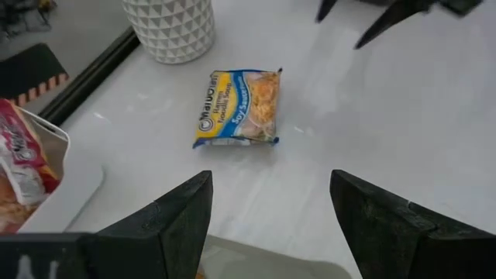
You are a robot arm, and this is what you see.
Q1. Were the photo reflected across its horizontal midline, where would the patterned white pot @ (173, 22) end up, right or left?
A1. left

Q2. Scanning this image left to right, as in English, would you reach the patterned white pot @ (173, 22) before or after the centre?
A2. before

